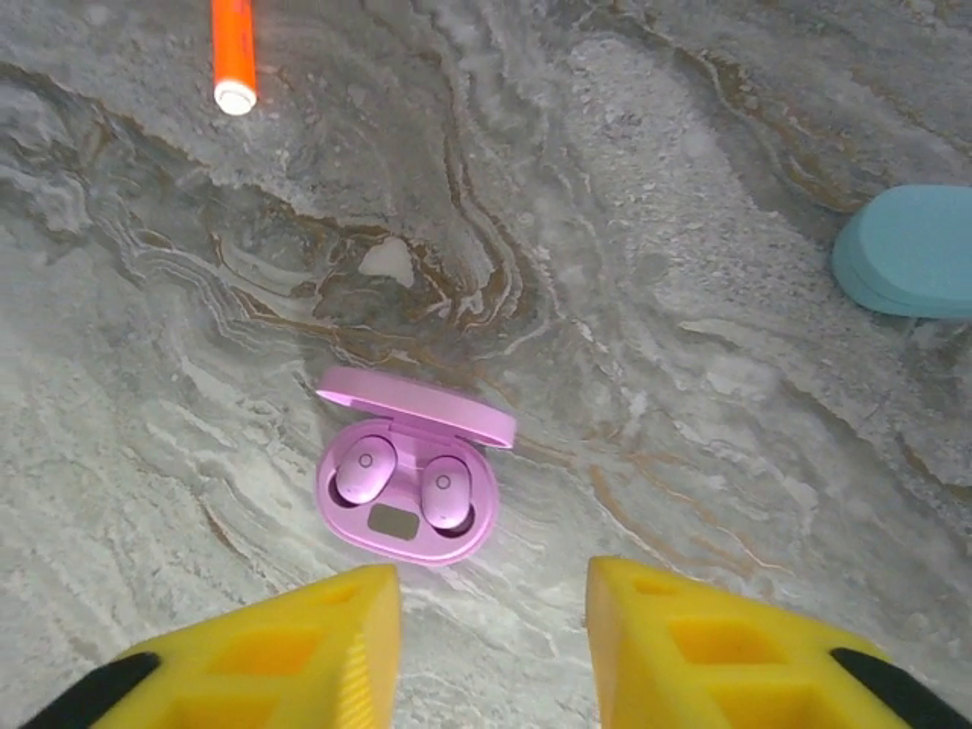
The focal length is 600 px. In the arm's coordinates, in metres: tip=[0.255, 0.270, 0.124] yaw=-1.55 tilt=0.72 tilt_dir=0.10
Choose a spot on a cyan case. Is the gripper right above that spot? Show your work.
Cyan case: pixel (912, 251)
Going straight down, the gripper lands at: (518, 560)
Error right in the picture ≈ 0.131 m
Error up in the picture ≈ 0.092 m
Picture right, in the arm's axes = (cos(yaw), sin(yaw)) = (cos(-1.55), sin(-1.55)) = (0.021, -1.000)
Picture up, in the arm's axes = (-sin(yaw), cos(yaw)) = (1.000, 0.021)
Move = error right · picture right + error up · picture up = 0.131 · (0.021, -1.000) + 0.092 · (1.000, 0.021) = (0.095, -0.129) m
New position = tip + move = (0.255, 0.270) + (0.095, -0.129) = (0.350, 0.141) m
Distance to move = √(0.095² + (-0.129)²) = 0.160 m
Lined up (within 0.02 m)? 0.160 ≥ 0.02, so no
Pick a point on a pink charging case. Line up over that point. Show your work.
Pink charging case: pixel (398, 524)
Going straight down, the gripper lands at: (518, 560)
Error right in the picture ≈ -0.036 m
Error up in the picture ≈ 0.012 m
Picture right, in the arm's axes = (cos(yaw), sin(yaw)) = (cos(-1.55), sin(-1.55)) = (0.021, -1.000)
Picture up, in the arm's axes = (-sin(yaw), cos(yaw)) = (1.000, 0.021)
Move = error right · picture right + error up · picture up = -0.036 · (0.021, -1.000) + 0.012 · (1.000, 0.021) = (0.011, 0.036) m
New position = tip + move = (0.255, 0.270) + (0.011, 0.036) = (0.266, 0.306) m
Distance to move = √(0.011² + 0.036²) = 0.038 m
Lined up already (within 0.02 m)? 0.038 ≥ 0.02, so no
